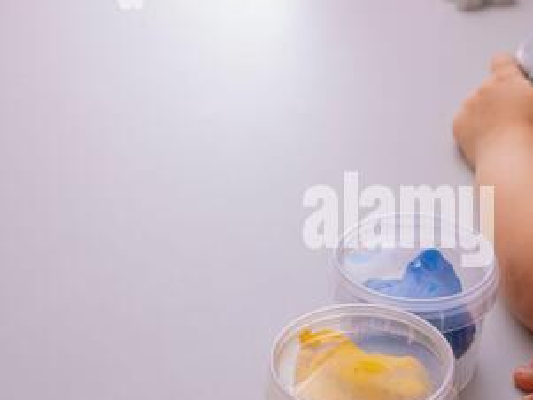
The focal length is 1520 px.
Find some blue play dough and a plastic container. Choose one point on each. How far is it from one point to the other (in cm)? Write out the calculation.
Blue play dough: pixel (429, 287), depth ≈ 66.8 cm
Plastic container: pixel (360, 399), depth ≈ 60.2 cm
Difference across the image ≈ 5.1 cm
Depth difference = 66.8 − 60.2 = 6.6 cm
Straight-line distance = √(difference across the image² + depth difference²) = √(5.1² + 6.6²) = 8.3 cm
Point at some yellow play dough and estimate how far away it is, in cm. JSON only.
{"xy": [358, 397], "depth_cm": 60.3}
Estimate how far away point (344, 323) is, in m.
0.649
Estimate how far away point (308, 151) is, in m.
0.833
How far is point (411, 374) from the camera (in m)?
0.616
